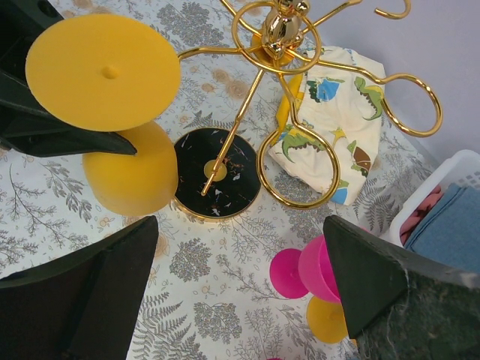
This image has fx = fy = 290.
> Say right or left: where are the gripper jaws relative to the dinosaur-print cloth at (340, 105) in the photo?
left
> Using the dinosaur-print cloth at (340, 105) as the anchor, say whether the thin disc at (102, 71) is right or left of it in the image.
left
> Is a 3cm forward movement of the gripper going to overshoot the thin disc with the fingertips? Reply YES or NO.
NO
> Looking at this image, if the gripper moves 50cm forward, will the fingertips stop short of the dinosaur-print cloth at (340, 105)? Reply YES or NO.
NO
